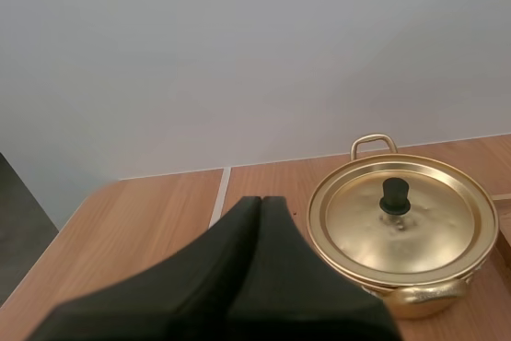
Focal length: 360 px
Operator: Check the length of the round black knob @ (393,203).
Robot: It's about 3.3 centimeters long.
